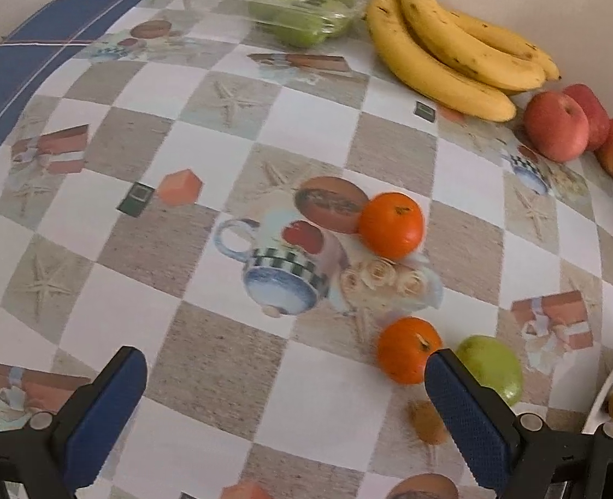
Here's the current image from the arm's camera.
Which is closer: the spot at 465,409, the spot at 294,150? Tell me briefly.
It looks like the spot at 465,409 is nearer.
Given the spot at 81,57 and the spot at 529,303, return the one closer to the camera. Tell me briefly.
Looks like the spot at 529,303.
How much farther from the viewer is the spot at 443,80 than the spot at 499,282? Tell me briefly.
Estimated 4.1 cm.
How far is the spot at 529,303 to the spot at 465,409? Tell me briefly.
About 17.7 cm apart.
What's the range from the camera to the spot at 316,206? Tell me briefly.
The camera is 22.1 cm from the spot at 316,206.
Between the spot at 81,57 and the spot at 499,282, how far is it? Tell me briefly.
Close to 44.6 cm.
